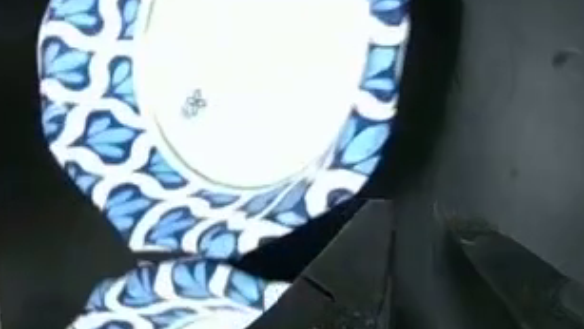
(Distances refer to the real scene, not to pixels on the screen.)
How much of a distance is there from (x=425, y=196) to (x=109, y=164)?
13.7 centimetres

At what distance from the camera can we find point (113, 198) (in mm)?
270

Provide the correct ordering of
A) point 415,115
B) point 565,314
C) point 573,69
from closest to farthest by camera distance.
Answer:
point 565,314, point 573,69, point 415,115

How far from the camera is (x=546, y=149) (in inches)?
8.28

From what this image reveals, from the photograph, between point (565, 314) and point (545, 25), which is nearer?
point (565, 314)

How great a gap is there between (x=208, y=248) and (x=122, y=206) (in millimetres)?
50

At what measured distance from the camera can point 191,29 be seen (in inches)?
11.43

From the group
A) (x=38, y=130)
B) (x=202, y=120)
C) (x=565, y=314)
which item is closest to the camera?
(x=565, y=314)

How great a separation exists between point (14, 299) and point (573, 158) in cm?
31.3

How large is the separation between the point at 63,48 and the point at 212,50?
6.6cm

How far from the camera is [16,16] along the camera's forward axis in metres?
0.375

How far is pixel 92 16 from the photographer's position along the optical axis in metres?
0.288

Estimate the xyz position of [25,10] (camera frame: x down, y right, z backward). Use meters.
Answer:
(-0.089, -0.152, -0.371)

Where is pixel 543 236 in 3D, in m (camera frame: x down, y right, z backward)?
(0.026, 0.088, -0.211)

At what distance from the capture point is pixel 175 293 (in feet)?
0.833

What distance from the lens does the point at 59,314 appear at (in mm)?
350

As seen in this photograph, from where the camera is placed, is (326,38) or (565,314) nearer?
(565,314)

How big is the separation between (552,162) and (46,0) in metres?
0.289

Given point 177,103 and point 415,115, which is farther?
point 177,103

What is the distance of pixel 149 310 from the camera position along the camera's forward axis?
0.861 feet

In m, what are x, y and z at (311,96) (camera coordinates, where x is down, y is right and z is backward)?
(-0.029, 0.009, -0.258)

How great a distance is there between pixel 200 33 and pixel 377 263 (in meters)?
0.227

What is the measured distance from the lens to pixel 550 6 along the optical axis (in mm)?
210
